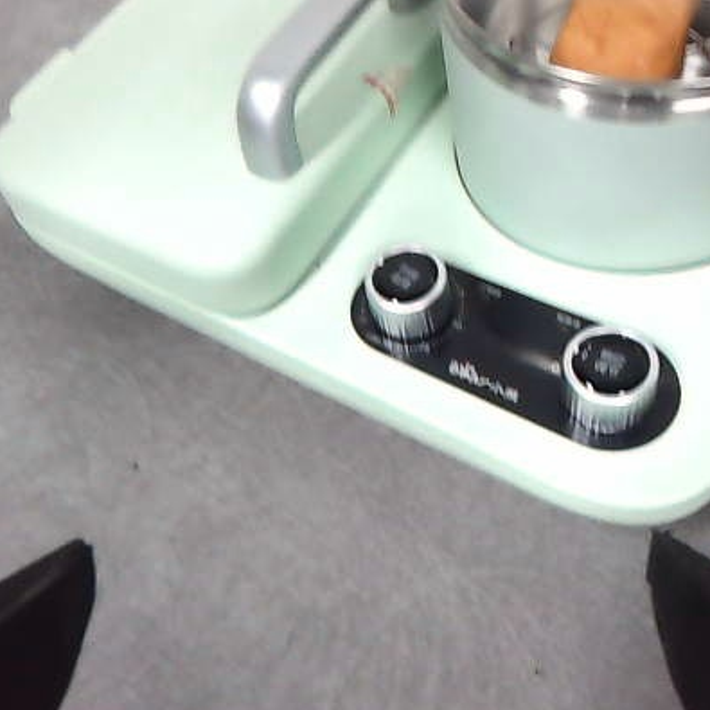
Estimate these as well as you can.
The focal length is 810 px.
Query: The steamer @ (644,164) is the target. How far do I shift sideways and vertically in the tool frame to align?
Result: Shift 9.2 cm right and 3.8 cm up.
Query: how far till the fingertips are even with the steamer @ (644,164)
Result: 17.6 cm from the fingertips.
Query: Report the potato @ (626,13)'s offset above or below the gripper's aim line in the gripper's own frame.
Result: Move the gripper 8.6 cm up.
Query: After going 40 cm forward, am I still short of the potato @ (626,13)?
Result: No
